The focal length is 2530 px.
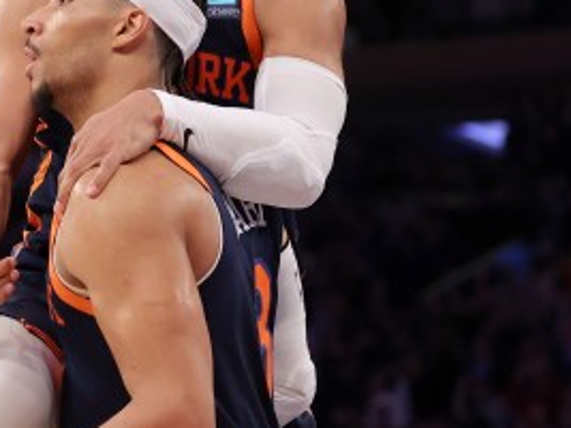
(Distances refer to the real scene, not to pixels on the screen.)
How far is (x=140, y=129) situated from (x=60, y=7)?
35cm

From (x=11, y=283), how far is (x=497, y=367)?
59.1 feet

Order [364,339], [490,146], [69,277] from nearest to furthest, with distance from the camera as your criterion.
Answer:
[69,277], [364,339], [490,146]

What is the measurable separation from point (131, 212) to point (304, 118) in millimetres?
807

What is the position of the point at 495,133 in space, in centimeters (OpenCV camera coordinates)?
(234, -89, 2829)

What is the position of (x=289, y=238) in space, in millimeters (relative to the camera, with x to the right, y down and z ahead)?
(9, 52, 5358)

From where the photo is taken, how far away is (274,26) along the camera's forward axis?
530 cm

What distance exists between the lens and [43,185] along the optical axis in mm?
5274

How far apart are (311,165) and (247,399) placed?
0.54 metres

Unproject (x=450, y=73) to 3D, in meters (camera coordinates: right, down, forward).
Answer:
(1.65, -1.40, 25.45)

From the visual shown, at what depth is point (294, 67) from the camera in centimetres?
516

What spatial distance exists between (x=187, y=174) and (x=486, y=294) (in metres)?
19.4

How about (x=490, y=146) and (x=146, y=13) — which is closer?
(x=146, y=13)

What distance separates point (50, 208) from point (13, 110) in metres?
0.33

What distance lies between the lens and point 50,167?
5.33 m

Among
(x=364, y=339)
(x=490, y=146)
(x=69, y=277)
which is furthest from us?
(x=490, y=146)

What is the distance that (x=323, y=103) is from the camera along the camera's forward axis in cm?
514

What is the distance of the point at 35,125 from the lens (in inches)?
216

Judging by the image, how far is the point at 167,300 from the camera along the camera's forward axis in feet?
14.1

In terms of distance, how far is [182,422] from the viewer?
13.9ft

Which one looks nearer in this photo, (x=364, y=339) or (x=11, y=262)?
(x=11, y=262)

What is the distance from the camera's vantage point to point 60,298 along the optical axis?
460cm

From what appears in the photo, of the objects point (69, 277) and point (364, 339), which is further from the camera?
point (364, 339)
